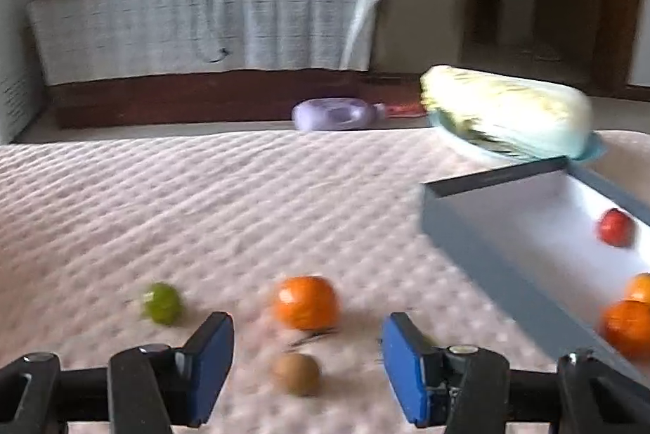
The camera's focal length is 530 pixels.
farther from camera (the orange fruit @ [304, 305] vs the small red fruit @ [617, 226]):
small red fruit
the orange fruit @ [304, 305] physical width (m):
0.04
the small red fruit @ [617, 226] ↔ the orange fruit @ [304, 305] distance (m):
0.28
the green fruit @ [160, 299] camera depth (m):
0.32
